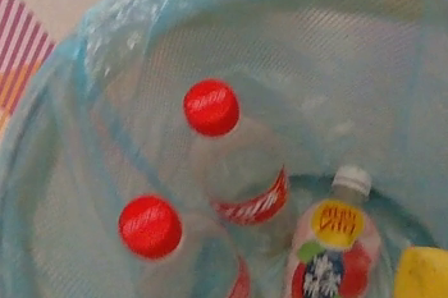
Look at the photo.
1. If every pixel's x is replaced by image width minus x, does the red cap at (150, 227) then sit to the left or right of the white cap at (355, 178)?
right
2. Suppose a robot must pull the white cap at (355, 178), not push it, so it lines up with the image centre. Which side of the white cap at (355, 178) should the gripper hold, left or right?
left
